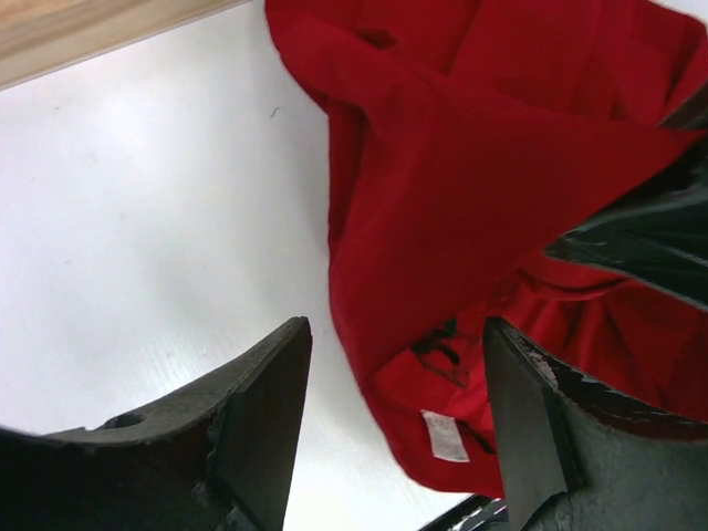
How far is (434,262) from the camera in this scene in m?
0.138

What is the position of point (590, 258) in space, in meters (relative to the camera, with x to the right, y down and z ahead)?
(0.078, -0.002, 0.149)

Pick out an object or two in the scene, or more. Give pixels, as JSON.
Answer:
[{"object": "skirt", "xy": [457, 166]}]

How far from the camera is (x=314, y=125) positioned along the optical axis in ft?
1.150

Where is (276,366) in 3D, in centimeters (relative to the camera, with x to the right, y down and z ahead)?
(-1.7, 2.3, 10.9)

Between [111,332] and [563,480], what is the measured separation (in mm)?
312

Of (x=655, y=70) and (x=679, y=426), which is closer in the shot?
(x=679, y=426)

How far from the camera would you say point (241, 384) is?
3.68 inches

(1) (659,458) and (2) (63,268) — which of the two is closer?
(1) (659,458)

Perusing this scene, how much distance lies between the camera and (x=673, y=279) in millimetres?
135

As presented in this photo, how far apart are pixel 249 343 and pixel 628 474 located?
0.296m

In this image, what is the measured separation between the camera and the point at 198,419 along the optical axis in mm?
76

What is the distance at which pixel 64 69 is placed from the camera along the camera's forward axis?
0.339 m

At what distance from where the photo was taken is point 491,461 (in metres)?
0.286

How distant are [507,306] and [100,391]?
26.8 cm

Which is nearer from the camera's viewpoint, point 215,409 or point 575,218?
point 215,409

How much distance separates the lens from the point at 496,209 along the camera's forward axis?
12.4 centimetres

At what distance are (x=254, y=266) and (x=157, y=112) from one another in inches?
4.92
